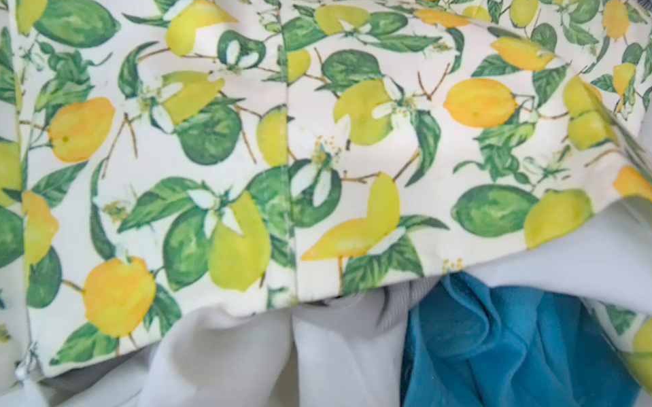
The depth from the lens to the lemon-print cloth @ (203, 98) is 6.0 in.
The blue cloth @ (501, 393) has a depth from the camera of 5.7 in.
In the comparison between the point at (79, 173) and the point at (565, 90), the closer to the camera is the point at (565, 90).
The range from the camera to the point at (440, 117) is 5.6 in.
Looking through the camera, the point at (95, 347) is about 6.1 in away.
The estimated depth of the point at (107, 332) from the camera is 6.0 in.
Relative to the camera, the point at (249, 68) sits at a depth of 6.4 in.
